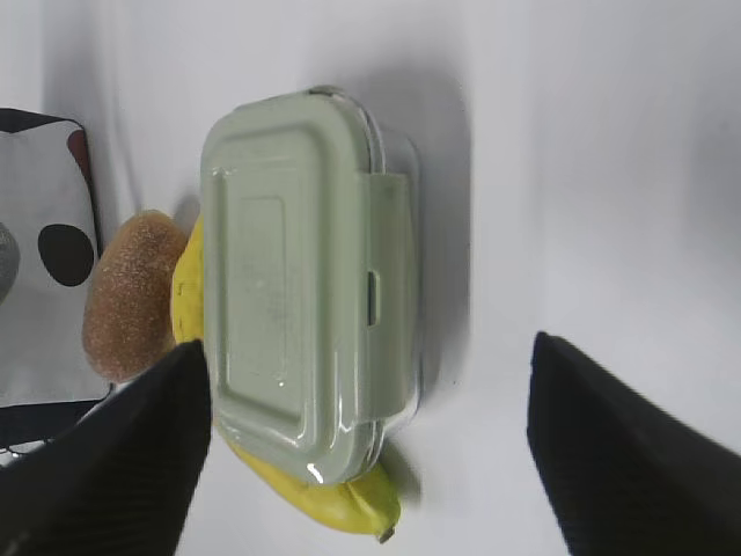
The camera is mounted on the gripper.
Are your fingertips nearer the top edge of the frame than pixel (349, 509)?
yes
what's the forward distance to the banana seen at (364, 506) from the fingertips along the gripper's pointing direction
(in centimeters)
7.4 centimetres
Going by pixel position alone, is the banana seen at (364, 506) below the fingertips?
yes
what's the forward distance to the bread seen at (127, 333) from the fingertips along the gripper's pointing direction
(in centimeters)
19.0 centimetres
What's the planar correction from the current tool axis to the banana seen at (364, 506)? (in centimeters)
left: 0.0 centimetres; down: 12.1 centimetres
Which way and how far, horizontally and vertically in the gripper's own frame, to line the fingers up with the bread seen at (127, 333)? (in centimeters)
left: 13.7 centimetres; down: 10.5 centimetres
